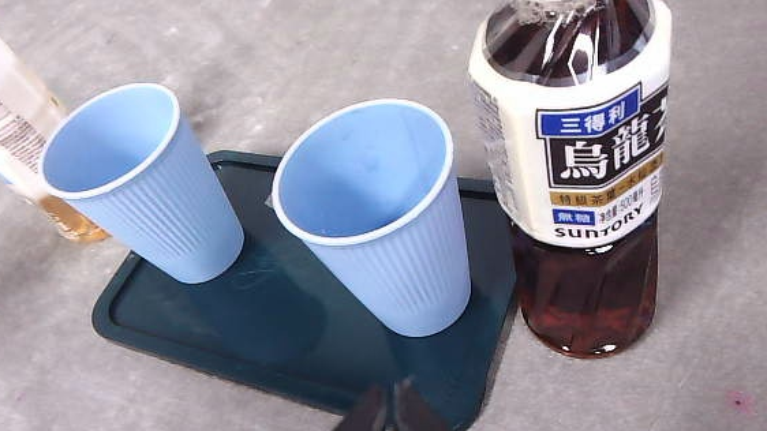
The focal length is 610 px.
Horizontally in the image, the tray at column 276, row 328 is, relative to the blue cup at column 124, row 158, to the right.
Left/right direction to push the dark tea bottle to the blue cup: left.
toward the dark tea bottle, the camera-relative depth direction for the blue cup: closer
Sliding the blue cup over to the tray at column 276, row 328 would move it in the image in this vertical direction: down.
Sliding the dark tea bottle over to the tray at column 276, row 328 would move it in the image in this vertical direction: down.
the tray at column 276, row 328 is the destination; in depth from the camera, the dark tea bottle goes farther
